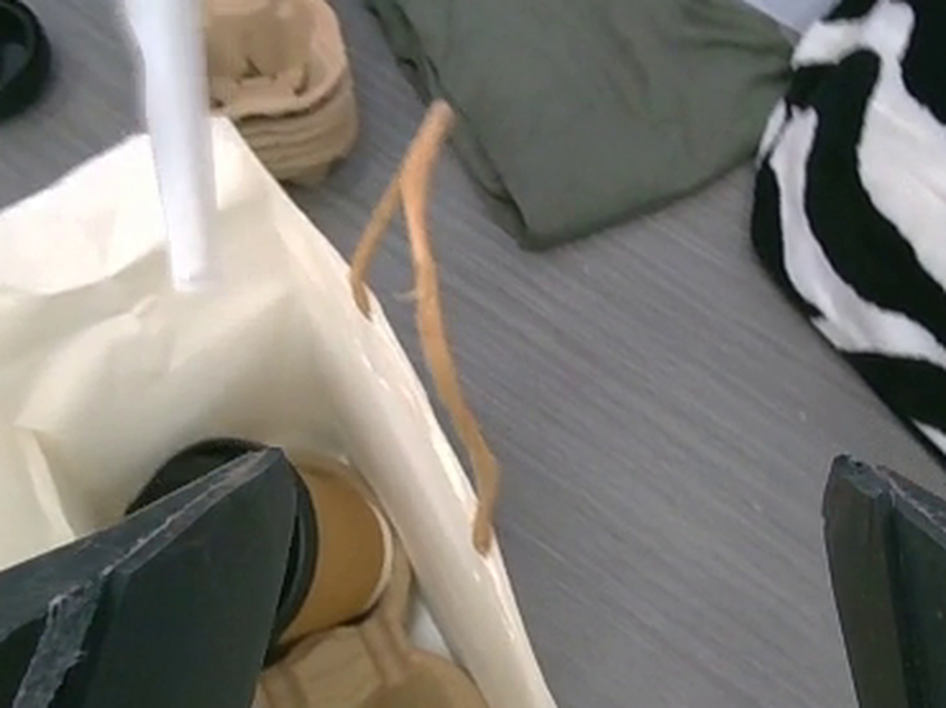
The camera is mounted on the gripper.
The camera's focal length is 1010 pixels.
What depth would a depth sensor at the camera report for the bag seen at 21,369, in cm?
32.2

Tell me which way, left or right, the TCP should go for the bag seen at 21,369.
left

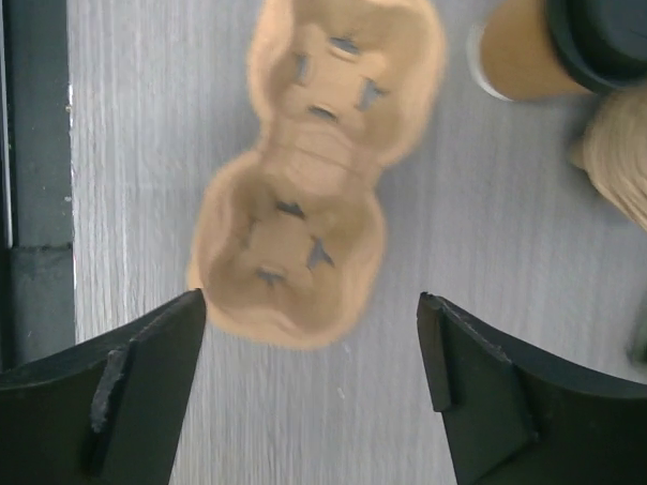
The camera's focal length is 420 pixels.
What depth would a depth sensor at the camera report for the black lid seen at 605,36, in cm?
18.9

Tell me which way, left or right, the TCP should go for the black lid seen at 605,36.
right

